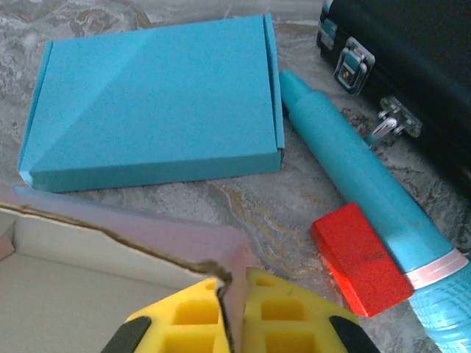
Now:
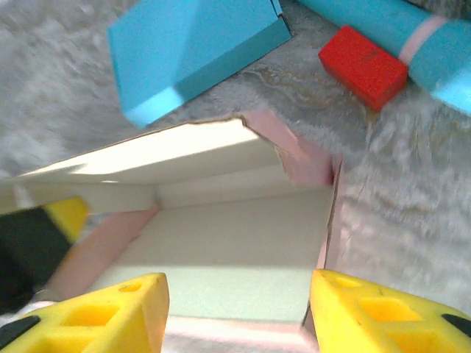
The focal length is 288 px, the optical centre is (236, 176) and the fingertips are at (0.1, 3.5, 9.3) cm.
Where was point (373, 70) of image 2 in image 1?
[373, 275]
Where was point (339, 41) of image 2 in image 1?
[342, 218]
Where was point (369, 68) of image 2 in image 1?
[370, 271]
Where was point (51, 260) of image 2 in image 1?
out of view
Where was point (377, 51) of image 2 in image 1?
[382, 254]
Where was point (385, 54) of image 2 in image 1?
[390, 263]
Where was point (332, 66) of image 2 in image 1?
[325, 242]
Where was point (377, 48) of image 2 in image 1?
[382, 250]
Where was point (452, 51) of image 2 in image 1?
out of view
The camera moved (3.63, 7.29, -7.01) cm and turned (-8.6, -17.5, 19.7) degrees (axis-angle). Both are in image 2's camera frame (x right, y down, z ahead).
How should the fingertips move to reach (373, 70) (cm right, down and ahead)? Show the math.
In image 1: (373, 275)
Lens distortion: small
Corrected for the turn = (373, 275) rotated by (8.6, 17.5, -19.7) degrees = (521, 168)
Disparity in x = 521 − 373 = 148 px
Pixels from centre = 521 − 236 = 285 px
Depth = (focal length × move right − pixels from centre × move ahead) / disparity = (288 × 3.63 − 285 × (-7.01)) / 148 = (1045.44 − (-1997.85)) / 148 = 3043.29 / 148 = 20.6 cm
Right of the camera ≈ 9.9 cm
Down from the camera ≈ -7.7 cm
Offset = (right, down, depth) − fingertips = (9.9, -7.7, 20.6) − (0.1, 3.5, 9.3) = (9.8, -11.2, 11.3) cm
Between the fingers? no
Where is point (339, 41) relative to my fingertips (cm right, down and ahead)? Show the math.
In image 1: (342, 218)
Lens distortion: small
Corrected for the turn = (342, 218) rotated by (8.6, 17.5, -19.7) degrees = (459, 116)
Disparity in x = 459 − 339 = 120 px
Pixels from centre = 459 − 236 = 223 px
Depth = (focal length × move right − pixels from centre × move ahead) / disparity = (288 × 3.63 − 223 × (-7.01)) / 120 = (1045.44 − (-1563.23)) / 120 = 2608.67 / 120 = 21.7 cm
Right of the camera ≈ 7.9 cm
Down from the camera ≈ -10.4 cm
Offset = (right, down, depth) − fingertips = (7.9, -10.4, 21.7) − (0.1, 3.5, 9.3) = (7.8, -13.9, 12.4) cm
Between the fingers? no
